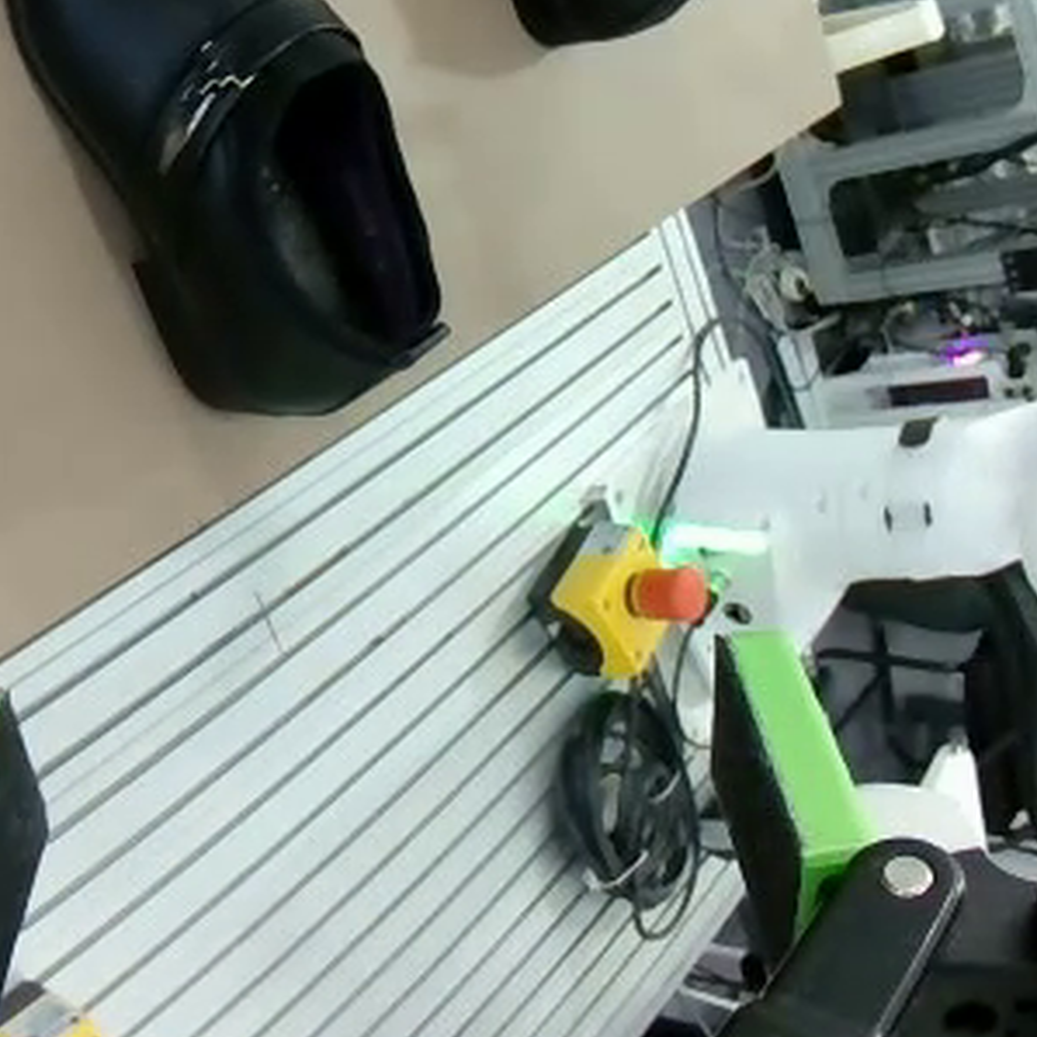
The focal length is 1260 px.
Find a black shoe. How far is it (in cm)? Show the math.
Pixel: (206, 78)
Edges: (74, 134), (329, 8)
Size in pixels = sqrt((329 - 74)**2 + (134 - 8)**2) = 284 px
Physical size ~ 10.2 cm
Distance = focal length * physical size / size in pixels = 1260 * 10.2 / 284 = 45.3 cm
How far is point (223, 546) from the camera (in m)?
0.662
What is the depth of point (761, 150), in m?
0.840
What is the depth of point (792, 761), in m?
0.110
